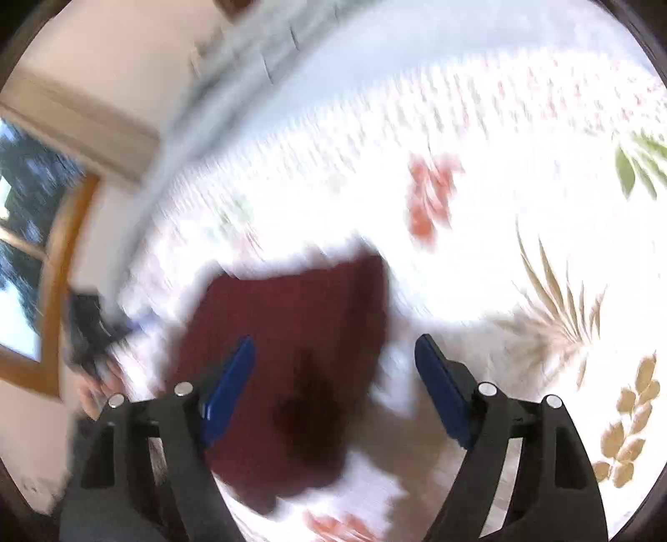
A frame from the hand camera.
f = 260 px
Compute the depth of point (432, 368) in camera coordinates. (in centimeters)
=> Point (432, 368) sits about 9.6 centimeters away.
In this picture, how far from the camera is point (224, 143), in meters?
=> I'd estimate 0.544 meters.
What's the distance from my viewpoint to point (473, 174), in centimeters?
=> Roughly 16.5 centimeters from the viewpoint.
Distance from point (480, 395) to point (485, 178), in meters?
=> Roughly 0.156 meters.
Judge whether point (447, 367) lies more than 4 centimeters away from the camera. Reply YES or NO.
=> YES
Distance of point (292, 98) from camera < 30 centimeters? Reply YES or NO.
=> NO
